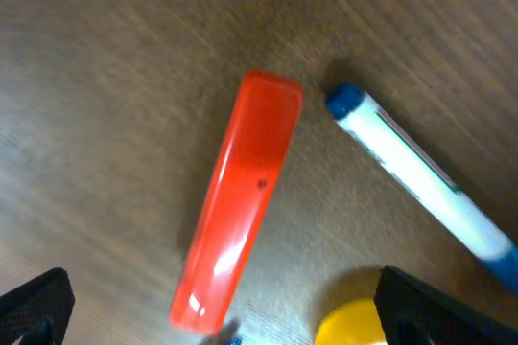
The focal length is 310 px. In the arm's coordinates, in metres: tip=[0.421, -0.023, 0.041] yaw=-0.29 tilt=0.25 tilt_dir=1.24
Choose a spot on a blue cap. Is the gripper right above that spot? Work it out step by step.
Blue cap: pixel (343, 101)
Where the gripper would land: (224, 258)
Offset right in the picture: about 0.046 m
Offset up in the picture: about 0.055 m
Picture right, in the arm's axes = (cos(yaw), sin(yaw)) = (cos(-0.29), sin(-0.29)) = (0.958, -0.286)
Picture up, in the arm's axes = (-sin(yaw), cos(yaw)) = (0.286, 0.958)
Move = offset right * picture right + offset up * picture up = 0.046 * (0.958, -0.286) + 0.055 * (0.286, 0.958) = (0.060, 0.040) m
Goal = tip + move = (0.421, -0.023) + (0.060, 0.040) = (0.481, 0.017) m
Distance to move = sqrt(0.060^2 + 0.040^2) = 0.072 m
Lined up (within 0.02 m)? 0.072 >= 0.02, so no
